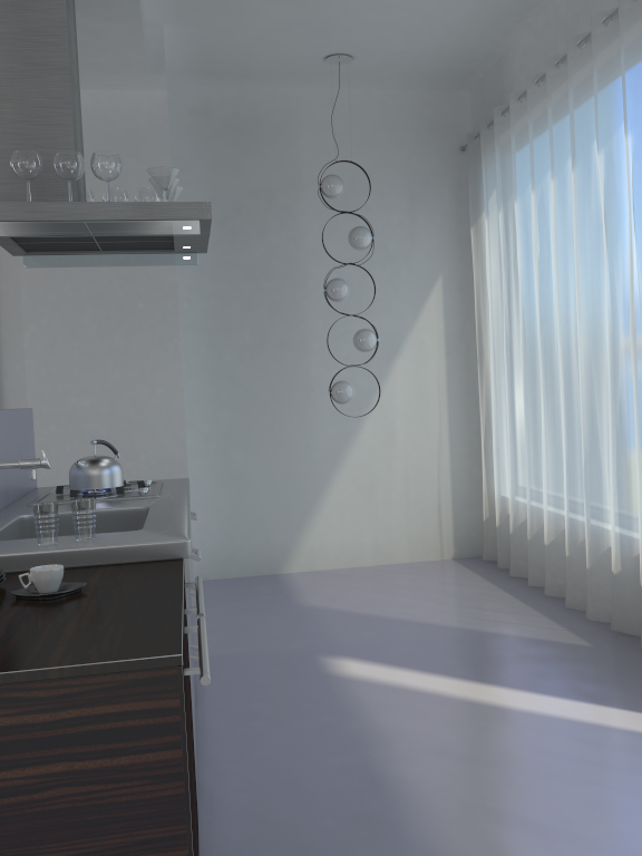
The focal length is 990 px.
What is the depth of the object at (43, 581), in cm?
242.6
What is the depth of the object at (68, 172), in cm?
398.0
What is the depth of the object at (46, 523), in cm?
288.3
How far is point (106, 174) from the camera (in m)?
3.949
